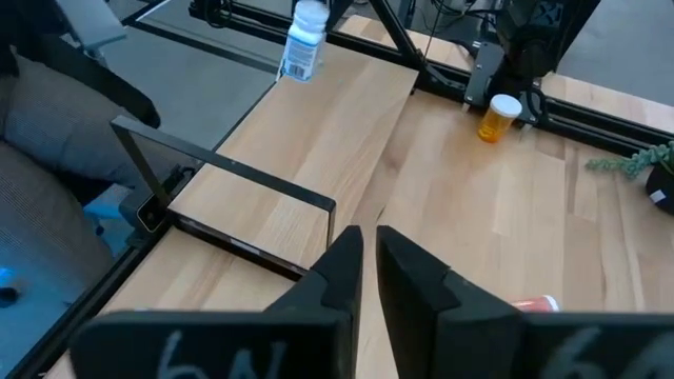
To push the orange medicine bottle at (503, 111) off the farther of the photo's left and right edges, which side of it do I poke, left or right?
(1) left
(2) right

2

If a crop box centered on the white bottle at (302, 43) were slid until it was centered on the orange medicine bottle at (503, 111), would it slide right or left?
(1) right
(2) left

1

Scanning this photo from top to bottom, which do you reach first, the white bottle at (302, 43) or the orange medicine bottle at (503, 111)?
(1) the orange medicine bottle
(2) the white bottle

2

